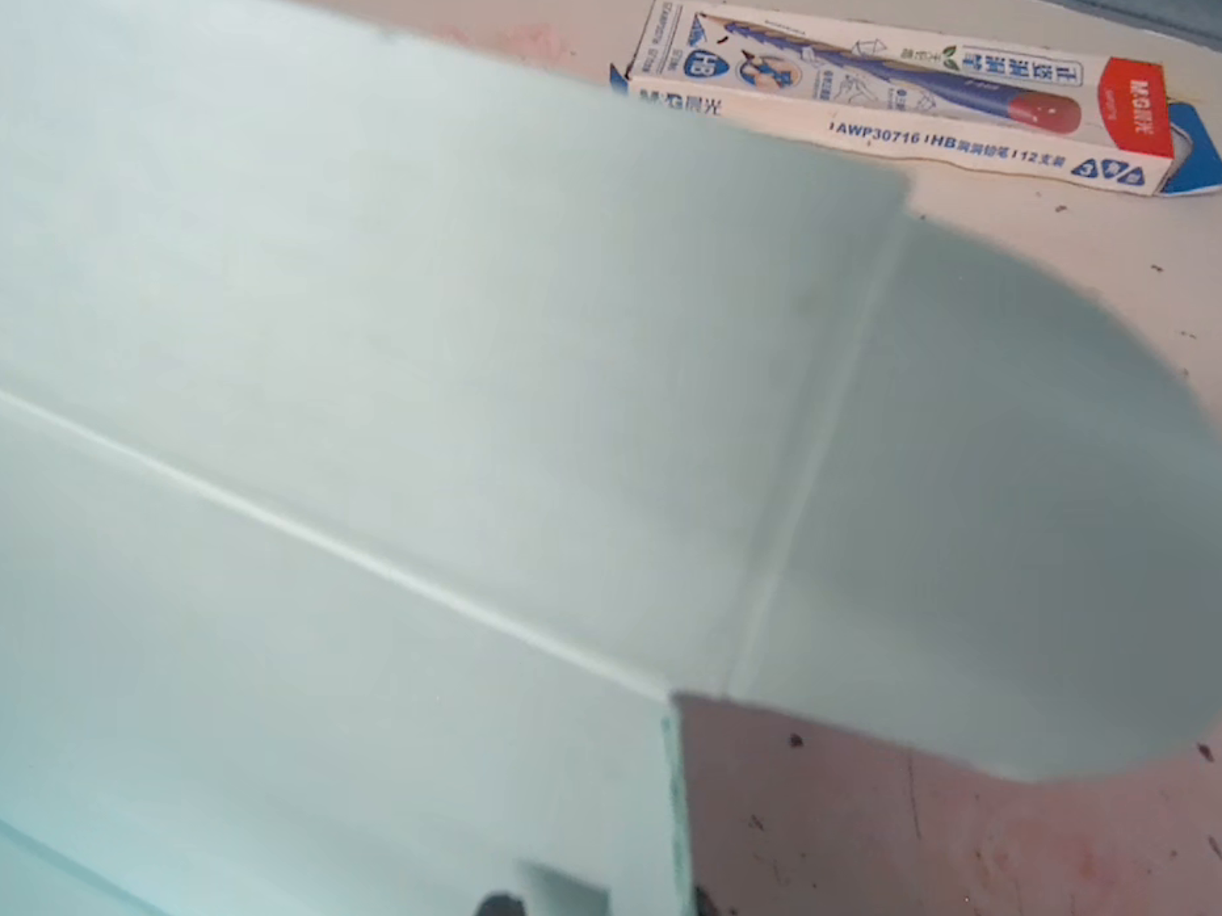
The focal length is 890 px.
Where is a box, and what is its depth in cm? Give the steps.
Position in the image: (861, 87)
Edge pixels: (635, 53), (1208, 138)
Size in the image = √((1208 - 635)² + (138 - 53)²) = 579 px
Actual size ≈ 20.2 cm
Depth = focal length · actual size / size in the image = 890 · 20.2 / 579 = 31.1 cm
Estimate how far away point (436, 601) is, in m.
0.078
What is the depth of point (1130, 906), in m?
0.193
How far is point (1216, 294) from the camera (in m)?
0.281
